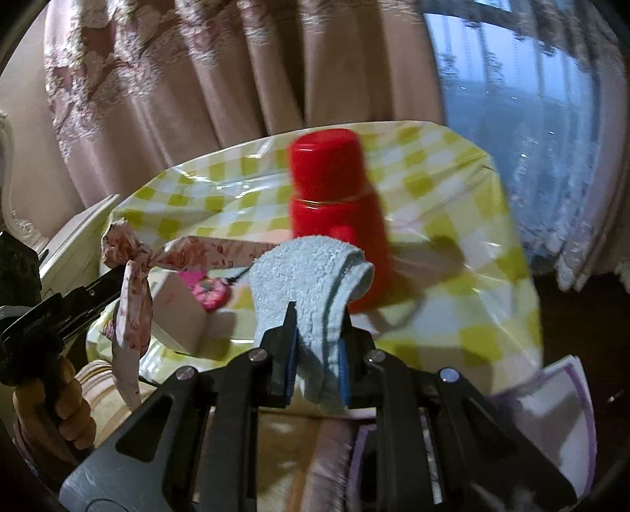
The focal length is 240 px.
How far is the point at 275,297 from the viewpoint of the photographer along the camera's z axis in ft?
0.424

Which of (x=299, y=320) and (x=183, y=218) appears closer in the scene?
(x=299, y=320)

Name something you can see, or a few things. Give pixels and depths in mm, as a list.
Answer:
- red thermos [335, 205]: 247 mm
- folded light blue towel [303, 276]: 122 mm

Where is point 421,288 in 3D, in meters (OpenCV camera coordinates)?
(0.155, 0.059, 0.336)

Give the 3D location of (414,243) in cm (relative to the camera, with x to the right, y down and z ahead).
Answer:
(17.5, -1.0, 41.8)

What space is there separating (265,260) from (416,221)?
1.194 feet

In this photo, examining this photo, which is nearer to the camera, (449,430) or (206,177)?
(449,430)

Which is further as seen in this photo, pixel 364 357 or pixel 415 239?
pixel 415 239

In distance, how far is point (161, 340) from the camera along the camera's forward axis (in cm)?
28.9

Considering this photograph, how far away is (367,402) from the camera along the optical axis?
0.065m

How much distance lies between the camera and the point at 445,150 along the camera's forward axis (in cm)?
40.9

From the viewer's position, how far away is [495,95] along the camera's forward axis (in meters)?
0.511

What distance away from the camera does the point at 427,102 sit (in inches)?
19.06

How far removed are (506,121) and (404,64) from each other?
0.450 m

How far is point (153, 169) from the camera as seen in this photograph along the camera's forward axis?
71.8cm

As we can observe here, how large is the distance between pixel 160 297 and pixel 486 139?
0.964 metres

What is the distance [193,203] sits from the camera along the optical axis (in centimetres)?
63.4

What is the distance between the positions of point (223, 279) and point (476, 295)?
434 millimetres
